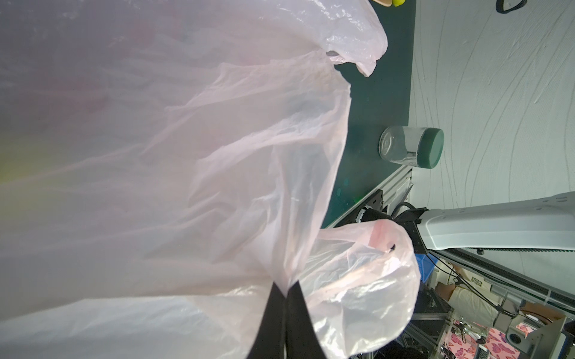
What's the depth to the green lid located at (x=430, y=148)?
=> ~40.8 cm.
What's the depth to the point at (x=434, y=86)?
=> ~53.6 cm.
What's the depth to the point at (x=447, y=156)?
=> ~57.7 cm.
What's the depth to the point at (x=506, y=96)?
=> ~45.0 cm.
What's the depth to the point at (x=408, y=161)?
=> ~44.8 cm.
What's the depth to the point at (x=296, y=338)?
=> ~6.4 cm.
